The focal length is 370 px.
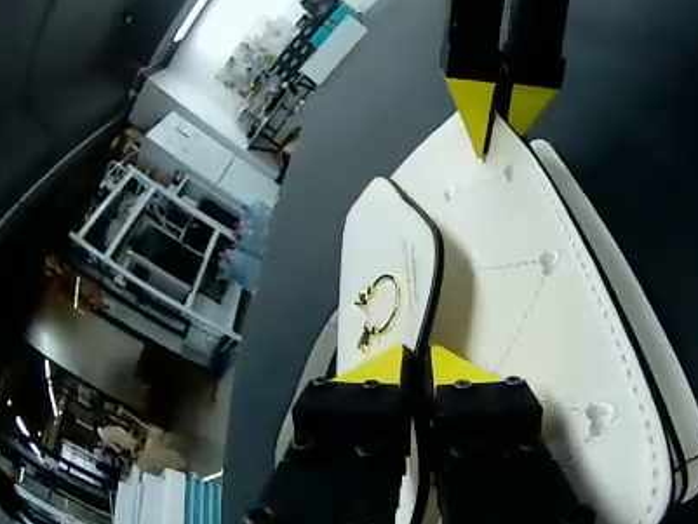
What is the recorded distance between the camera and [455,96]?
137 mm

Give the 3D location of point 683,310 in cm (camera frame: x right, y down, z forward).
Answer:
(11.8, 2.3, 9.1)

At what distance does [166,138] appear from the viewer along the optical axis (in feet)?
14.477

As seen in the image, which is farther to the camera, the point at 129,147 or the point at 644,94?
the point at 129,147

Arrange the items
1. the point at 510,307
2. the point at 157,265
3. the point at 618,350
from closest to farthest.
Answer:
the point at 618,350 → the point at 510,307 → the point at 157,265

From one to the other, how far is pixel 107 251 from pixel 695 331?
12.569ft

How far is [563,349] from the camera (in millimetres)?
92

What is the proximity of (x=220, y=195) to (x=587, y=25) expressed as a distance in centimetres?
472.0

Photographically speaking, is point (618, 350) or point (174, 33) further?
point (174, 33)

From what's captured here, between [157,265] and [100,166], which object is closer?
[157,265]

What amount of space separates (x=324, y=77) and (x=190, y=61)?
16.635ft

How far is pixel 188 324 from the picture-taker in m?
3.262

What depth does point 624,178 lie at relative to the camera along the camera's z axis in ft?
0.445

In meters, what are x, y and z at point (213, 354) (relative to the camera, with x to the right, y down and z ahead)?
(-1.364, 0.926, 3.418)

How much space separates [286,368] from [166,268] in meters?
3.748

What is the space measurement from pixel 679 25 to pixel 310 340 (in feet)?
1.249

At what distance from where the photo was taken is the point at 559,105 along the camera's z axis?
195 millimetres

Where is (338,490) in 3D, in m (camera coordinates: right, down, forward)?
(-0.004, 0.047, 0.065)

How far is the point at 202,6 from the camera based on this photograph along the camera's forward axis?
4.532m

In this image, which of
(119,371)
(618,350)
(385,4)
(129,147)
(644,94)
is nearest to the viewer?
(618,350)

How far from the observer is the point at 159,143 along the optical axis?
14.056 ft

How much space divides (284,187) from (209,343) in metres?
3.026

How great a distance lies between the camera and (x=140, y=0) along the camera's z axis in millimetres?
3757
